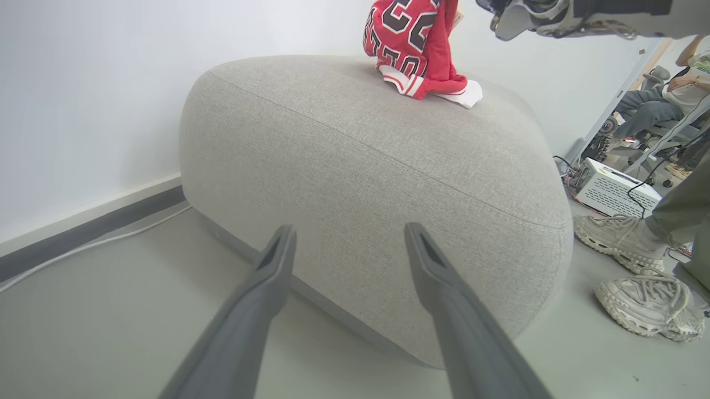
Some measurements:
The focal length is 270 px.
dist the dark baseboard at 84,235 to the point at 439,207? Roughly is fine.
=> 61 centimetres
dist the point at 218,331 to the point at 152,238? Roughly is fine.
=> 59 centimetres
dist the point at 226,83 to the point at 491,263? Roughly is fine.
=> 38 centimetres
